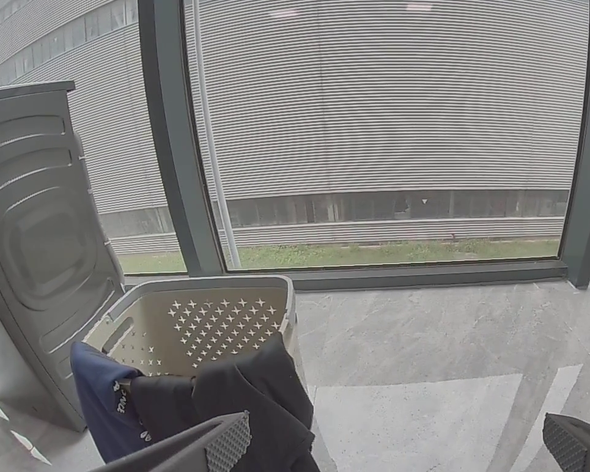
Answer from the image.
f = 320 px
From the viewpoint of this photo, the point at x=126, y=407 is 45.7 centimetres away.
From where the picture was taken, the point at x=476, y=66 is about 86.0 centimetres away.
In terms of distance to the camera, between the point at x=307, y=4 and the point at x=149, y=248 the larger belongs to the point at x=149, y=248.
